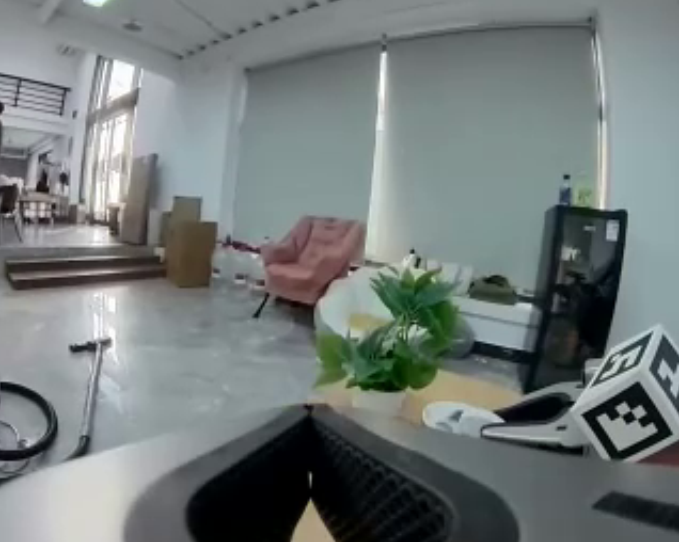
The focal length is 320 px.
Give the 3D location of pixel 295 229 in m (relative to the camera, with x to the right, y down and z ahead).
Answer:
(-0.390, -0.373, 2.856)

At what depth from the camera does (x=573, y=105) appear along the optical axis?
1955 millimetres

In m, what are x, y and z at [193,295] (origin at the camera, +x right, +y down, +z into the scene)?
(-1.400, 0.250, 2.918)

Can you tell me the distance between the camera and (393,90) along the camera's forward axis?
2583 millimetres

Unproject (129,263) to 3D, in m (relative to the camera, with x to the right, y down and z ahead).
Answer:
(-2.398, -0.063, 3.252)

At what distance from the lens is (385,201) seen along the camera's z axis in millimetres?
2739

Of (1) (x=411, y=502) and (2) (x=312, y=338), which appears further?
(2) (x=312, y=338)

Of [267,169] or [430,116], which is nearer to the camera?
[430,116]

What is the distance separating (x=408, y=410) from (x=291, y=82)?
3.363m

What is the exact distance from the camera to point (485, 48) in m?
2.179

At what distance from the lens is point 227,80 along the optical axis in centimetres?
317.5

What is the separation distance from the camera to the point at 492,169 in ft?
7.545

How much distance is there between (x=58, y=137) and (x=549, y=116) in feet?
21.765

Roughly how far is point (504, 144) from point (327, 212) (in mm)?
1621

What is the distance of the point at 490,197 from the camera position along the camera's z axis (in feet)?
7.660

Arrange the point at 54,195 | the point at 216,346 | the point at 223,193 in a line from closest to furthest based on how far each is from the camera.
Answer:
the point at 216,346
the point at 223,193
the point at 54,195

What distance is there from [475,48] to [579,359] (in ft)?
7.777

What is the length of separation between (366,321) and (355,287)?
1.033ft

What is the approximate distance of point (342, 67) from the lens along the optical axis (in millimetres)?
2779

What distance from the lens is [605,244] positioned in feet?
4.766

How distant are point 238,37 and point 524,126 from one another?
120.05 inches

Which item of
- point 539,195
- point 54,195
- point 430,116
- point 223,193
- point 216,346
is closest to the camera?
point 216,346

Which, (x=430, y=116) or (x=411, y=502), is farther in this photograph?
(x=430, y=116)
